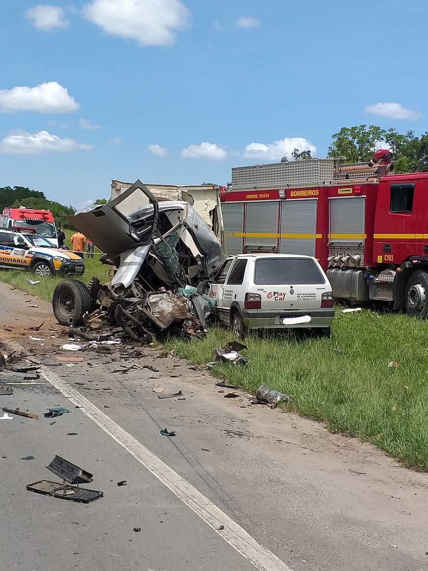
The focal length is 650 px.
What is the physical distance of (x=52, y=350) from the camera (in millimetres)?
10227

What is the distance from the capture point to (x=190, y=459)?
531 centimetres

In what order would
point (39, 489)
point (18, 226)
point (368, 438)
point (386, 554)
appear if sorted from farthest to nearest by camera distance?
point (18, 226) → point (368, 438) → point (39, 489) → point (386, 554)

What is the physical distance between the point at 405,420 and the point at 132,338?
18.7ft

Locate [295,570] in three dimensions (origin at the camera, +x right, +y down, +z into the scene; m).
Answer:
(0.44, 1.55, 3.54)

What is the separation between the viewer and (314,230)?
52.6 feet

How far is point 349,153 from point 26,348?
2837cm

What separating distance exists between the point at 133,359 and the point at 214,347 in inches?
48.3

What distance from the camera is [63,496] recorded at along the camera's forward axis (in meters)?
4.46

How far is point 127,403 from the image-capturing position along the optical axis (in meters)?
7.12

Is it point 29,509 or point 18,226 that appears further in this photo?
point 18,226

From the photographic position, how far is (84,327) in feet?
39.8

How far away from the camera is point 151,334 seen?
10.7 m

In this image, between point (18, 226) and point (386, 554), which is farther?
point (18, 226)

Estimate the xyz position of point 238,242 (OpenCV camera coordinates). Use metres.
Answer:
(0.69, -1.24, 18.59)

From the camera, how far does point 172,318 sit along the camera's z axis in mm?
10484

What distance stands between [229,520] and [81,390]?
12.9ft

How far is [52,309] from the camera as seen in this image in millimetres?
15359

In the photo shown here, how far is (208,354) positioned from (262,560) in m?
5.94

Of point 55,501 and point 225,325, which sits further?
point 225,325

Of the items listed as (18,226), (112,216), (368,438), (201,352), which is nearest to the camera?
(368,438)

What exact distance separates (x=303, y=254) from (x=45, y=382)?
9703 millimetres

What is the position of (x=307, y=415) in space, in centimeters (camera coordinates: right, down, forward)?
(97, 135, 673)
